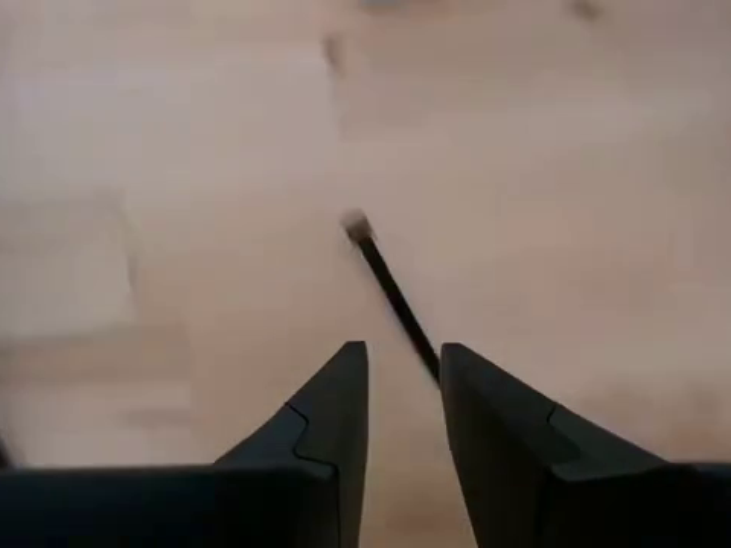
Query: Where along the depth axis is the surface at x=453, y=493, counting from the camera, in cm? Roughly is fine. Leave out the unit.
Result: 15
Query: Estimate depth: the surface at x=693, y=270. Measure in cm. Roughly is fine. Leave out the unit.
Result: 16
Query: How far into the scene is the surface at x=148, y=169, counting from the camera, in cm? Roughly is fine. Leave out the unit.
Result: 16
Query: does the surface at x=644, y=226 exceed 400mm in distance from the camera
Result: No
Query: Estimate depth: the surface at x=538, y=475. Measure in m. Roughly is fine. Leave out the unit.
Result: 0.06
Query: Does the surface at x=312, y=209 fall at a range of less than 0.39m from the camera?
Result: Yes
